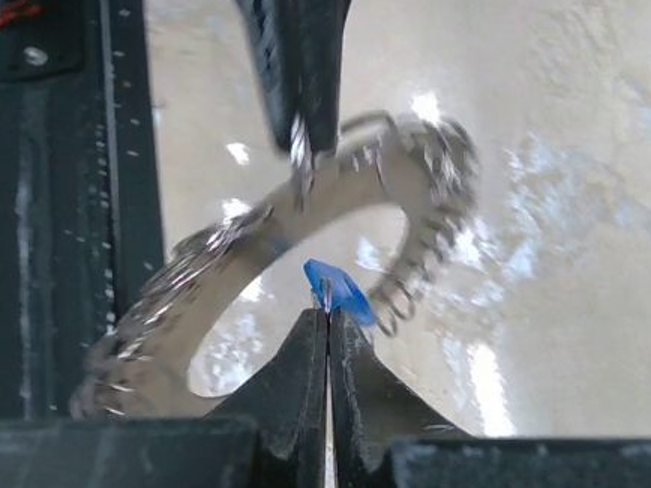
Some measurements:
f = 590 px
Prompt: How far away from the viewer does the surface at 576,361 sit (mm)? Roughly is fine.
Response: 364 mm.

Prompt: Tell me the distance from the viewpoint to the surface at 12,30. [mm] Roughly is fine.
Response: 478 mm.

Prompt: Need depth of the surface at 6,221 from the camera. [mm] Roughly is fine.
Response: 435 mm.

